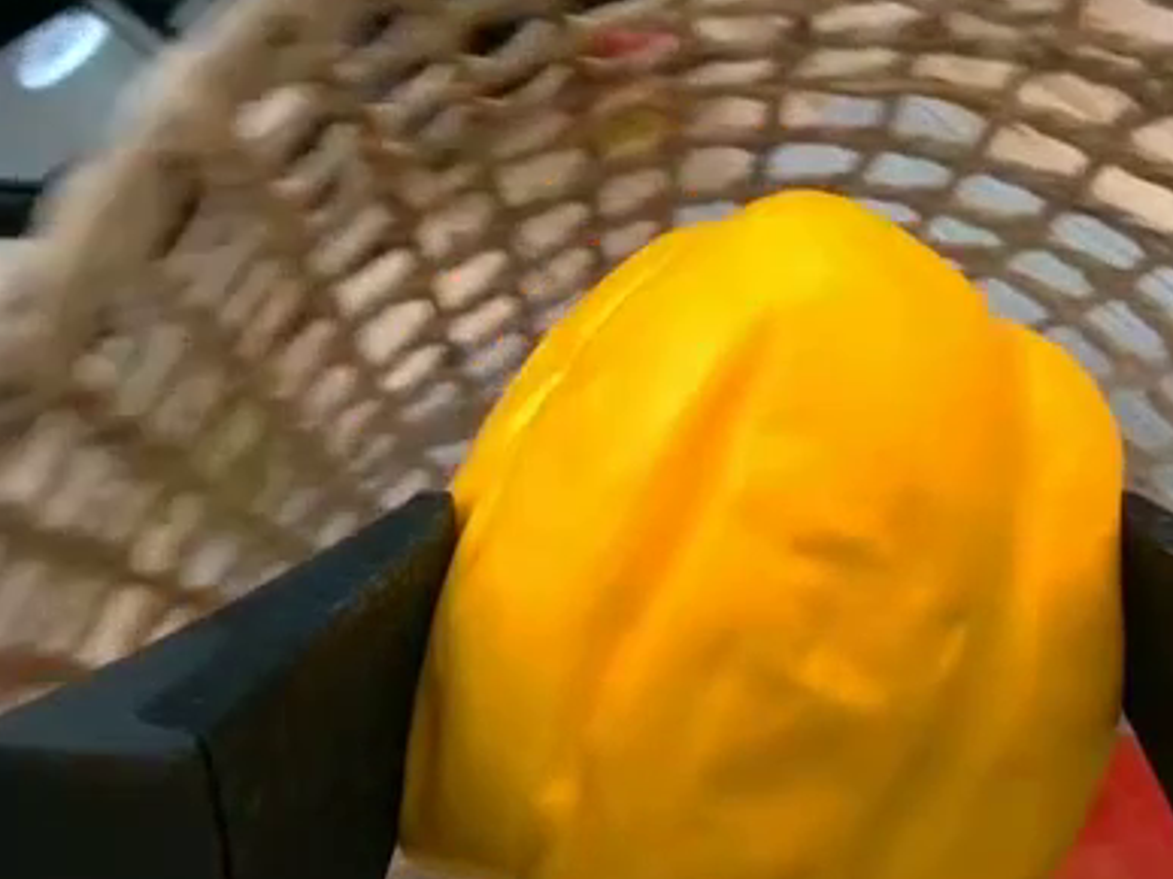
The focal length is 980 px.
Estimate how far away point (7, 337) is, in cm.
13.1
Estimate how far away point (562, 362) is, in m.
0.100
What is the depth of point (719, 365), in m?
0.087
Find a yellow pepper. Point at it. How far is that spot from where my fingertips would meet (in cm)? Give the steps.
Where the fingertips would meet: pixel (786, 528), depth ≈ 10.9 cm
Yellow pepper: pixel (774, 677), depth ≈ 8.2 cm
Forward = object depth - fingertip depth = 8.2 - 10.9 = -2.7 cm
Right of the fingertips ≈ -0.4 cm
Down from the fingertips ≈ 0.8 cm
Straight-line distance = √(forward² + right² + down²) = √((-2.7)² + (-0.4)² + 0.8²) = 2.8 cm
